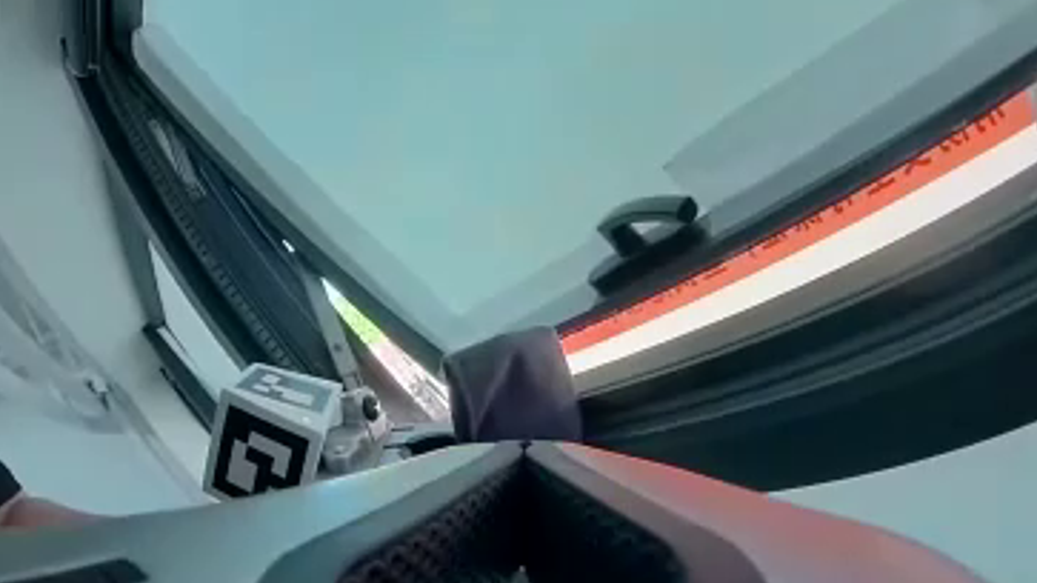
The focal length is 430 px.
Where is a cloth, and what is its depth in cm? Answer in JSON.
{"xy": [515, 387], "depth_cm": 25.2}
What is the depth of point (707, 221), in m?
0.34
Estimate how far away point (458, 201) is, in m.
0.47
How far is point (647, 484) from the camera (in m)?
0.08
